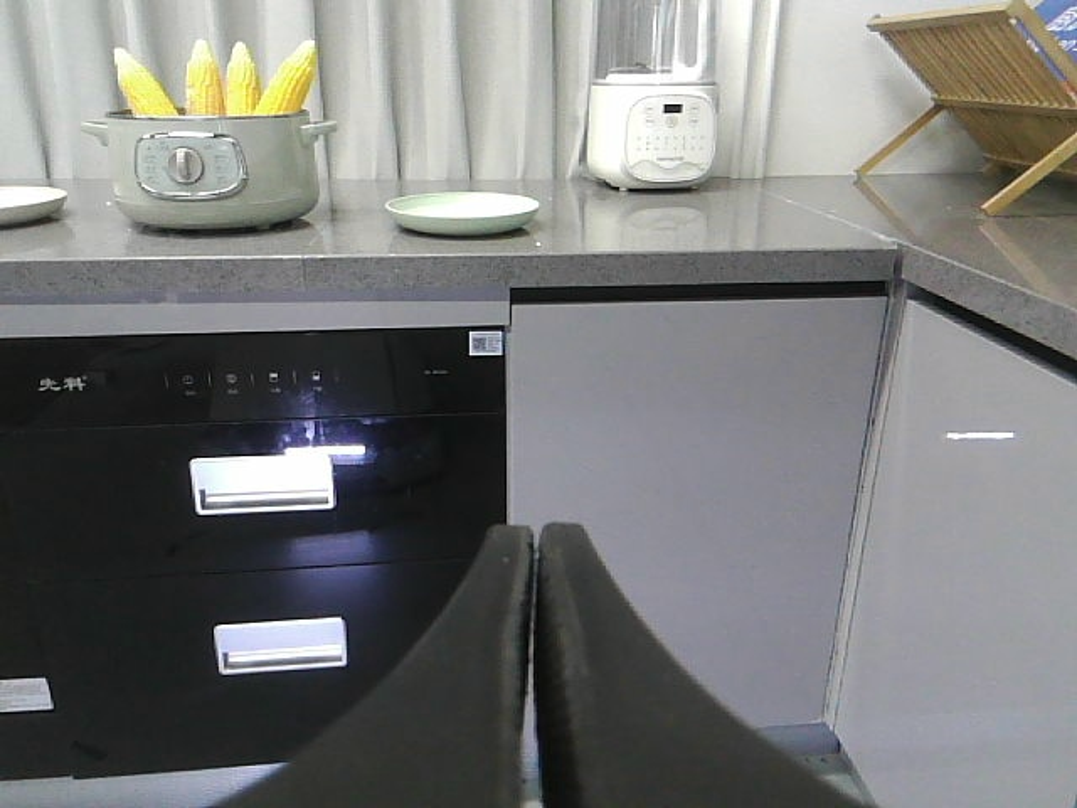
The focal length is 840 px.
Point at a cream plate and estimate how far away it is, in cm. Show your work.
Position in the image: (406, 209)
Edge pixels: (389, 213), (534, 213)
Span in pixels = 534 - 389 = 145 px
Real span ≈ 17.8 cm
Distance = focal length * real span / span in pixels = 840 * 17.8 / 145 = 103.1 cm
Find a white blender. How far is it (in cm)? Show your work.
Position in the image: (652, 110)
Edge pixels: (589, 94), (716, 94)
Span in pixels = 716 - 589 = 127 px
Real span ≈ 20.7 cm
Distance = focal length * real span / span in pixels = 840 * 20.7 / 127 = 136.9 cm
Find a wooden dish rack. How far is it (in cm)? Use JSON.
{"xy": [981, 58], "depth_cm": 119.9}
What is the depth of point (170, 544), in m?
1.046
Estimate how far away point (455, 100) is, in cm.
147.8
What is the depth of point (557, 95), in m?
1.516
